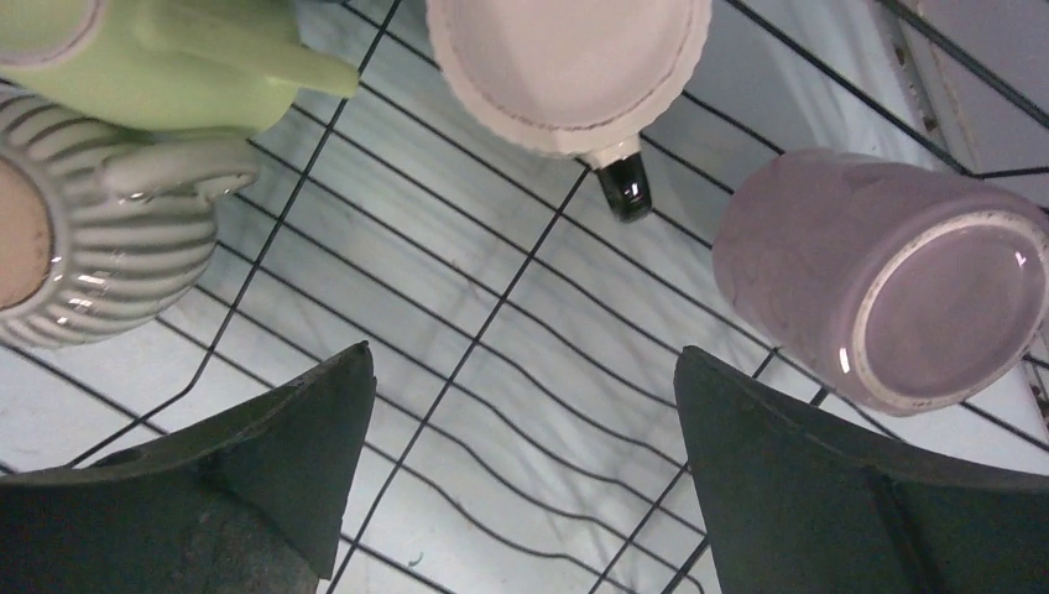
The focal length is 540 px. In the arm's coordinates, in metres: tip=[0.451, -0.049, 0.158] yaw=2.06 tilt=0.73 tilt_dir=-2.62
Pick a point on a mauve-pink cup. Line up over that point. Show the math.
Mauve-pink cup: at (883, 256)
Where the gripper would land: (533, 287)
Offset right in the image ≈ 0.111 m
Offset up in the image ≈ 0.027 m
Image right, in the arm's axes = (cos(yaw), sin(yaw)) = (cos(2.06), sin(2.06)) = (-0.470, 0.883)
Image up, in the arm's axes = (-sin(yaw), cos(yaw)) = (-0.883, -0.470)
Move = offset right × image right + offset up × image up = 0.111 × (-0.470, 0.883) + 0.027 × (-0.883, -0.470) = (-0.076, 0.085) m
Goal = tip + move = (0.451, -0.049) + (-0.076, 0.085) = (0.375, 0.036) m
Distance to move = √((-0.076)² + 0.085²) = 0.114 m
Lined up before the move (within 0.02 m)? 0.114 ≥ 0.02, so no
